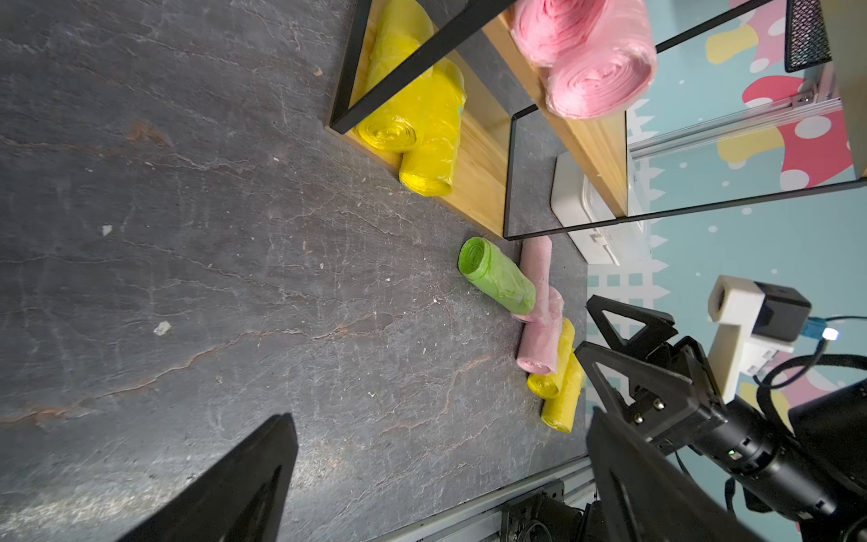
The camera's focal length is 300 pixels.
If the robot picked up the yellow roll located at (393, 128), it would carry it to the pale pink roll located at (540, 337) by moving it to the right in the frame.
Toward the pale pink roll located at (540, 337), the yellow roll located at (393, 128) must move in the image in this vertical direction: down.
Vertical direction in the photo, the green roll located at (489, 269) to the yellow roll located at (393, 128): up.
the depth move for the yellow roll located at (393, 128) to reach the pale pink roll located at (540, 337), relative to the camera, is farther
